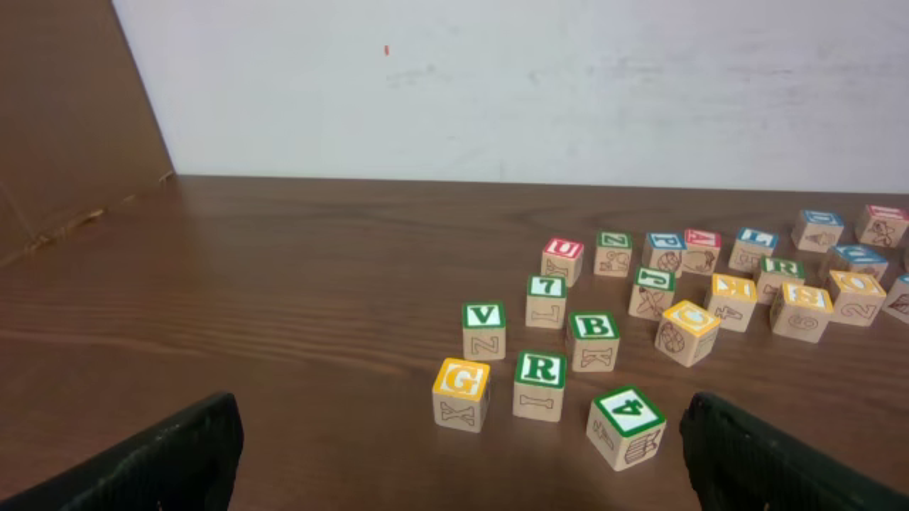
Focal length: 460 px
How far is the yellow block at (x=462, y=378) from the end effector fingertips? Roughly is fine. Tell me briefly.
Answer: Right now, the yellow block at (x=462, y=378) is 0.19 metres from the gripper tips.
